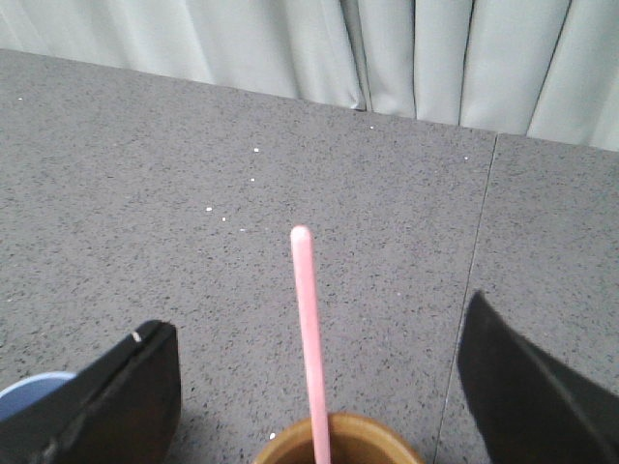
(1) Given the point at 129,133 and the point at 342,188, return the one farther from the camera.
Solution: Looks like the point at 129,133.
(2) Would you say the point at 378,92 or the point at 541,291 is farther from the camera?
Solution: The point at 378,92 lies farther out.
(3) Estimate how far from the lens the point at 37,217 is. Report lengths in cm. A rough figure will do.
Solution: Roughly 48 centimetres.
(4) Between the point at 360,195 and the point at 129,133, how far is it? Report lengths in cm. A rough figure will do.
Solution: Roughly 29 centimetres.
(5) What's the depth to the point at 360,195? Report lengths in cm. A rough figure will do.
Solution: About 47 centimetres.
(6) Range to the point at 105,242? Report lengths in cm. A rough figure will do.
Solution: Close to 45 centimetres.
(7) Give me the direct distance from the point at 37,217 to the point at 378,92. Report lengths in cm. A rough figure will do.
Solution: Somewhere around 38 centimetres.
